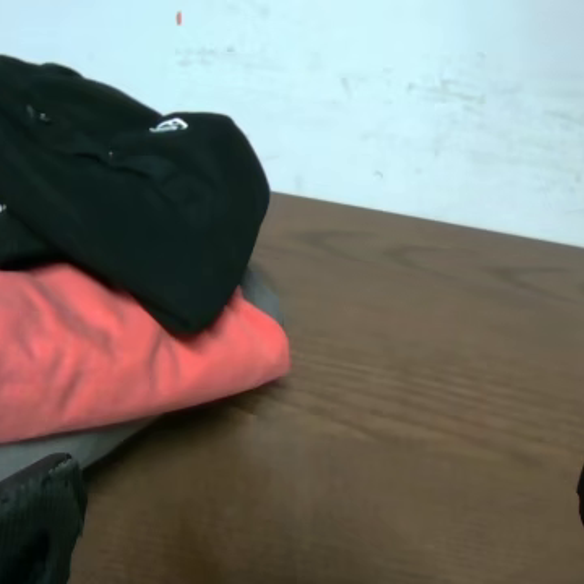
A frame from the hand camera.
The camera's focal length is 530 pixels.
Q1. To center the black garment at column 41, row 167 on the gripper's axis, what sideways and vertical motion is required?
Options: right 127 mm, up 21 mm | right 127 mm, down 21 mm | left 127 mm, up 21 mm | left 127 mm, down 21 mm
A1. left 127 mm, up 21 mm

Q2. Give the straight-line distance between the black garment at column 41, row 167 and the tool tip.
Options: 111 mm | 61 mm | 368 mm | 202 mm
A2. 202 mm

